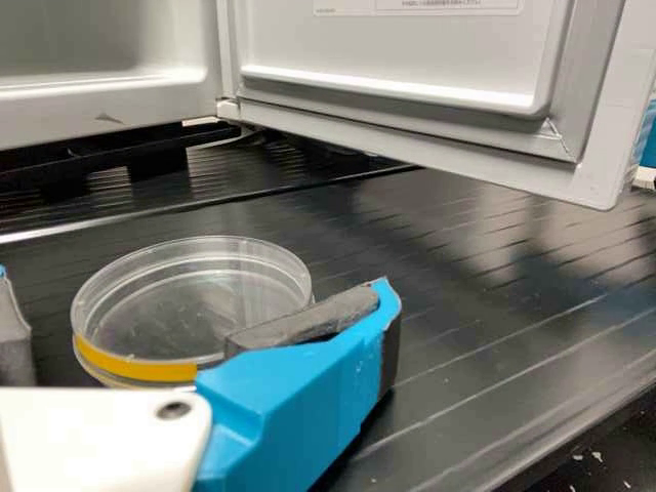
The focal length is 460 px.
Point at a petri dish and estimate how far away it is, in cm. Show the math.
Pixel: (154, 317)
Opposite edges: (87, 370), (268, 241)
Size in the image = sqrt((268 - 87)^2 + (370 - 241)^2) = 222 px
Physical size: about 9.8 cm
Depth = focal length * physical size / size in the image = 460 * 9.8 / 222 = 20.3 cm
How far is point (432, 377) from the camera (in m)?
0.174
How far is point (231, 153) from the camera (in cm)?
46.1
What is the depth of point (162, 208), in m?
0.328
